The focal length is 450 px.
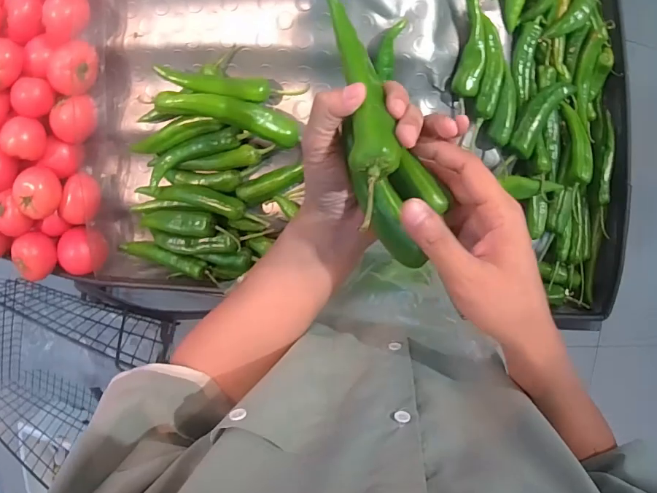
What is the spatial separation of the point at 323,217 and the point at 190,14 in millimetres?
332

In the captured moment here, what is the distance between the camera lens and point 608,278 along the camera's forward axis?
54.1cm

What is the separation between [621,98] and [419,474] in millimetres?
577

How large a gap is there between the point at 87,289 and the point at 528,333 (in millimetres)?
1447

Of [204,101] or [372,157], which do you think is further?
[204,101]

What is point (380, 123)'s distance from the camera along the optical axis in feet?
0.909

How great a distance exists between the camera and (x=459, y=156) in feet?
0.945

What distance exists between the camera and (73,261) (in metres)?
0.568

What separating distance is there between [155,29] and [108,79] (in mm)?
101

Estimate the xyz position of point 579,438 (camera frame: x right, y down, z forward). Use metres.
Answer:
(0.210, 0.163, 0.311)

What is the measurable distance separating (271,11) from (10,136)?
36.1 centimetres

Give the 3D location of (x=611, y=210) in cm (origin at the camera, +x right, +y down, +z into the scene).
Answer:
(40.8, -4.8, 55.6)

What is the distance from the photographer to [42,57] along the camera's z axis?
17.80 inches

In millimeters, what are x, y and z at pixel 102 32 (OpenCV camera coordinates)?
(-290, -271, 475)

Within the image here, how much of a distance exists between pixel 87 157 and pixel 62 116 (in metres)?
0.081

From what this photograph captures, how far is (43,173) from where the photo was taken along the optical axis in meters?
0.497

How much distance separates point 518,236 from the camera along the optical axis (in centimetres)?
27.4

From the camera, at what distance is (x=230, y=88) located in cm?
47.9

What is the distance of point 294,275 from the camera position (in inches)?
13.87
